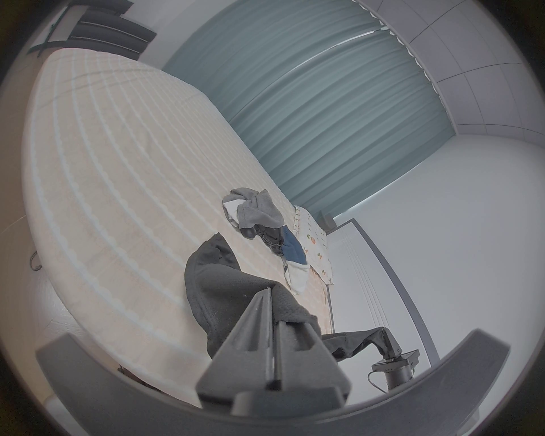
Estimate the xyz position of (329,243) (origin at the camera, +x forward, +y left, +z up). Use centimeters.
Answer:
(133.1, -54.4, -24.1)

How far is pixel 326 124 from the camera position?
1.361 m

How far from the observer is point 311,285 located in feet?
2.599

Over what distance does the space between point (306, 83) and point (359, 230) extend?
1.601 meters

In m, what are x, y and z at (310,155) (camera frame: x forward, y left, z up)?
(1.527, -0.431, 0.682)

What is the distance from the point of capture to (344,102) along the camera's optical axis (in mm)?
1221

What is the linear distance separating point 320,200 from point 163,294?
174.4cm

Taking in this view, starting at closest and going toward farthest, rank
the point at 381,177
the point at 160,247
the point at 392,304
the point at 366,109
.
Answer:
the point at 160,247 → the point at 392,304 → the point at 366,109 → the point at 381,177

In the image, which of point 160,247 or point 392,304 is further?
point 392,304

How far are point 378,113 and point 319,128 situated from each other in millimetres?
724

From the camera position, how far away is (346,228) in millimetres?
1340

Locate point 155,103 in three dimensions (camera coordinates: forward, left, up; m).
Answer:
(0.449, 0.526, 0.518)

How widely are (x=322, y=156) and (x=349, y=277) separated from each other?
125.1cm

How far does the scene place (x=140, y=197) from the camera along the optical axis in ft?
0.895

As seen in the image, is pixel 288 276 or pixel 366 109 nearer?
pixel 288 276

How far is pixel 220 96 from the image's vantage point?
4.589 ft

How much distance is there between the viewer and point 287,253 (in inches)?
25.53

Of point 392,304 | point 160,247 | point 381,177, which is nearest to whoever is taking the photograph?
point 160,247

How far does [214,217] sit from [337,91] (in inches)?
69.68

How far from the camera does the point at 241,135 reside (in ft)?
5.134

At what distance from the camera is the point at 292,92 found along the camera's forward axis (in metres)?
1.285

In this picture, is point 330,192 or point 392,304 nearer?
point 392,304

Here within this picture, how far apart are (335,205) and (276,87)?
152.7cm
